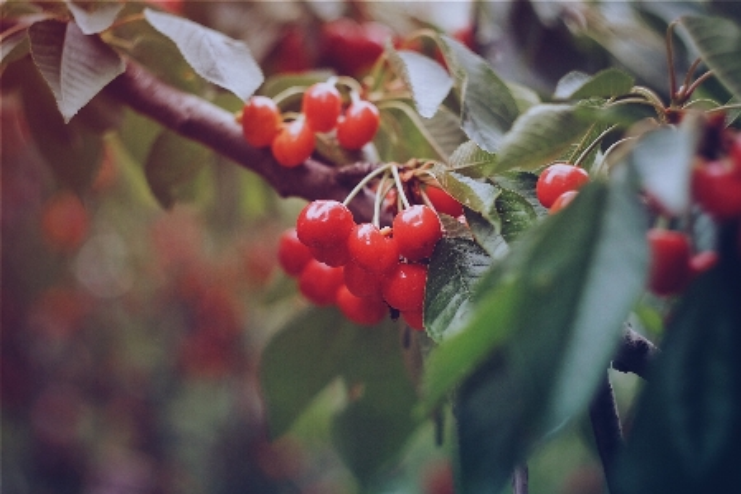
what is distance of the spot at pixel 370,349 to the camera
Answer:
approx. 19.2 inches
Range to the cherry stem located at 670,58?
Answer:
approx. 14.4 inches
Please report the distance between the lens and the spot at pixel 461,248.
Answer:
approx. 13.8 inches
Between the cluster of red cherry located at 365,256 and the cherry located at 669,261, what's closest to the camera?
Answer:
the cherry
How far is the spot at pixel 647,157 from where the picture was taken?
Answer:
approx. 10.6 inches
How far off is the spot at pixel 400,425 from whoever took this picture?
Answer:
approx. 19.5 inches
